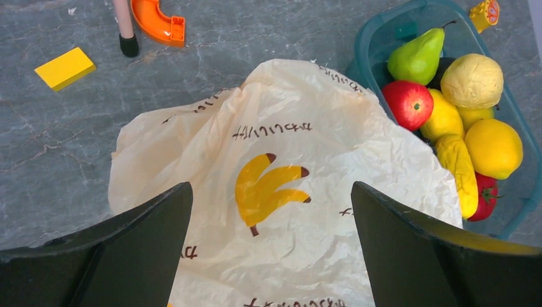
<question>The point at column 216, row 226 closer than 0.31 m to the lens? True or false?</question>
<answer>true</answer>
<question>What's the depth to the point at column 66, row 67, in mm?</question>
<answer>300 mm</answer>
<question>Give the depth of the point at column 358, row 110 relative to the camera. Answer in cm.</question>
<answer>23.7 cm</answer>
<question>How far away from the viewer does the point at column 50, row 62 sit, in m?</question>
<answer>0.296 m</answer>
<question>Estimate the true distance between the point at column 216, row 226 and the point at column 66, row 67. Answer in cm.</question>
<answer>25.9 cm</answer>
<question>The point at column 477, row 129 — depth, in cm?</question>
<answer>40.6 cm</answer>
